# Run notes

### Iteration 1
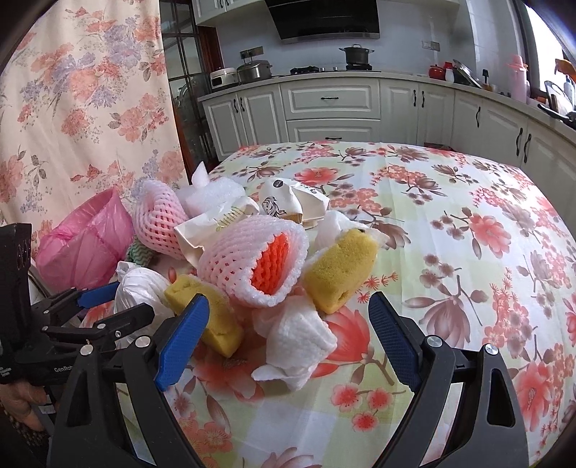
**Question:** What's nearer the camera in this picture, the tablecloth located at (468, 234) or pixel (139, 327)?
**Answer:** Pixel (139, 327) is in front.

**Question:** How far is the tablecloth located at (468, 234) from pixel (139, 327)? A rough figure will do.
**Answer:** approx 357 mm

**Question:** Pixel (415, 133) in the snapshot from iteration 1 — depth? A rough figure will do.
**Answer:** Somewhere near 1330 mm.

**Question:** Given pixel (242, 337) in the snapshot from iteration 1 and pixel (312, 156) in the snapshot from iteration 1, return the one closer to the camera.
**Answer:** Pixel (242, 337) in the snapshot from iteration 1 sits closer.


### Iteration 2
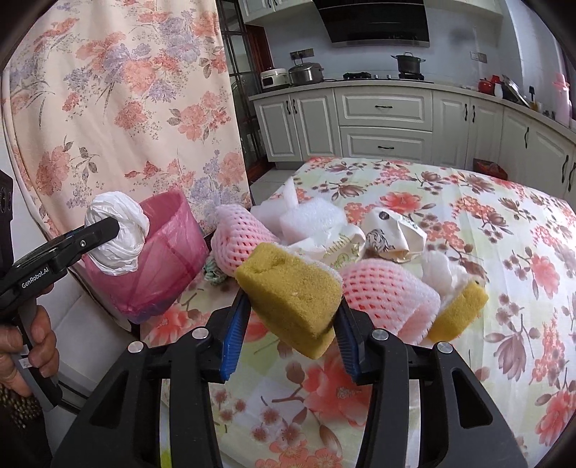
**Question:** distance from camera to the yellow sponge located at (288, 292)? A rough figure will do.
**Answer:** 99 mm from the camera.

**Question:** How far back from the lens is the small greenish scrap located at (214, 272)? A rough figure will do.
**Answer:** About 267 mm.

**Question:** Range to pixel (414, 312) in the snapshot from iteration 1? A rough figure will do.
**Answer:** About 163 mm.

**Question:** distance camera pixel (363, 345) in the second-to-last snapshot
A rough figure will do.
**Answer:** Maybe 154 mm.


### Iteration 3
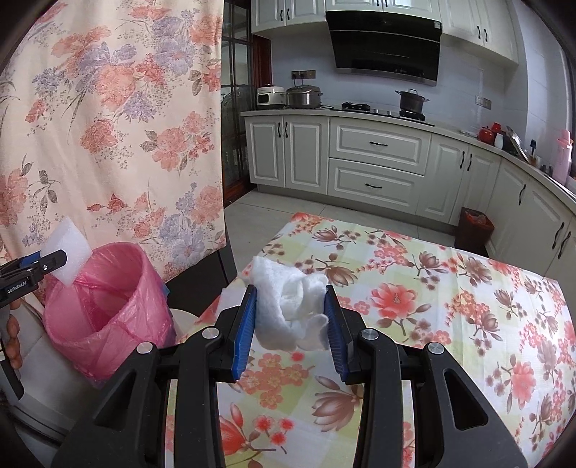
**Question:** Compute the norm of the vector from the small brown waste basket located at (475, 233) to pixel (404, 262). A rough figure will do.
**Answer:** The distance is about 1251 mm.

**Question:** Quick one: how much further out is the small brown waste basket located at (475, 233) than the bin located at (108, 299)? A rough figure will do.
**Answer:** Depth difference is 742 mm.

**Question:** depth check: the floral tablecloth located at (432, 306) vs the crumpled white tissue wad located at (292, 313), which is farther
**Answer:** The floral tablecloth is deeper.


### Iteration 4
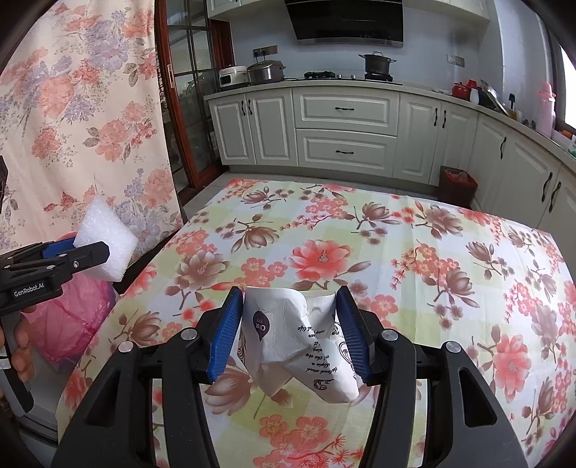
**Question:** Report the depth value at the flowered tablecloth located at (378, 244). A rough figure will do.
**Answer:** It's 289 mm away.


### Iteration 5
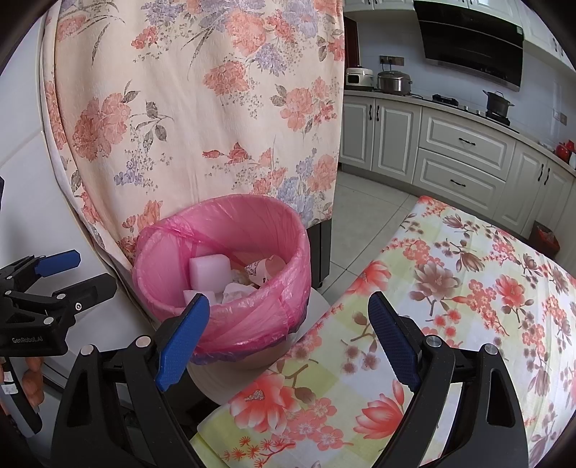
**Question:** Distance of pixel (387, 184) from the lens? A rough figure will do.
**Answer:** About 1743 mm.

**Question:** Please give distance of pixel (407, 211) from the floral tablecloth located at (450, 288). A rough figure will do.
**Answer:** ~1366 mm

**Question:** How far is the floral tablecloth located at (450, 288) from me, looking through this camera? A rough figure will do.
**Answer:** Maybe 261 mm.

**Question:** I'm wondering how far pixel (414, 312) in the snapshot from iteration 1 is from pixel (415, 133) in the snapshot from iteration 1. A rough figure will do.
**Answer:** Looks like 1666 mm.

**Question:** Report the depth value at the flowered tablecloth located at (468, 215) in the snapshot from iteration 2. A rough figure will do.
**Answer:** Approximately 282 mm.

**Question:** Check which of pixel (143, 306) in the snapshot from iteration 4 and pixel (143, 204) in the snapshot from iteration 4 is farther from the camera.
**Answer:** Pixel (143, 204) in the snapshot from iteration 4 is further away.

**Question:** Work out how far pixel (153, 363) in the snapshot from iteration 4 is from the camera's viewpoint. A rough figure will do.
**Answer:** About 59 mm.

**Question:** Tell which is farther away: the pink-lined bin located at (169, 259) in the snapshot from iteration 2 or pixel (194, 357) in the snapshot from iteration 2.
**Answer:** The farther one is the pink-lined bin located at (169, 259) in the snapshot from iteration 2.

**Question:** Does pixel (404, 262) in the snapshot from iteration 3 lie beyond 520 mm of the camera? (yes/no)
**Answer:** no

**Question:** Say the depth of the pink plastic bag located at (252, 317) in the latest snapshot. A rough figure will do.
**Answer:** The pink plastic bag located at (252, 317) in the latest snapshot sits about 210 mm away.

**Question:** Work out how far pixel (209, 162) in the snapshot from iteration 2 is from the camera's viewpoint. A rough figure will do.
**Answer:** The camera is 641 mm from pixel (209, 162) in the snapshot from iteration 2.

